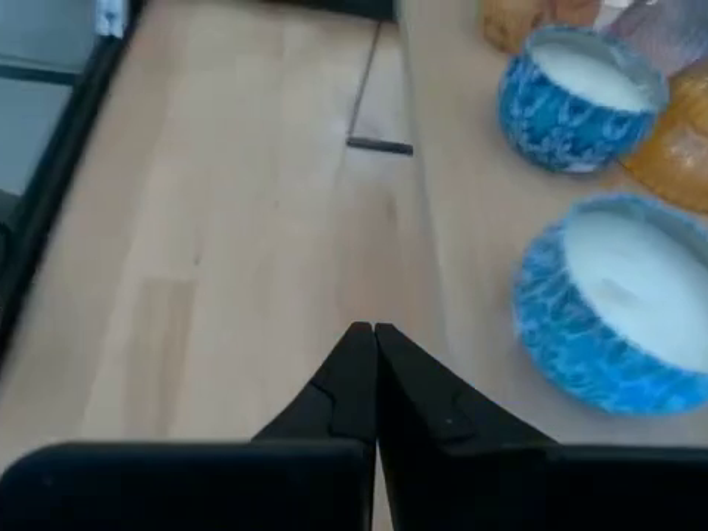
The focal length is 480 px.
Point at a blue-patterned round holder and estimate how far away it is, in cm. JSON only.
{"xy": [587, 359], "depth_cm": 12.3}
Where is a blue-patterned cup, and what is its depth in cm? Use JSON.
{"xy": [587, 123], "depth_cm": 17.2}
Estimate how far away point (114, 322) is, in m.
0.281
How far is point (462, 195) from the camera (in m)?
0.181
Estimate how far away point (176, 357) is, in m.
0.274
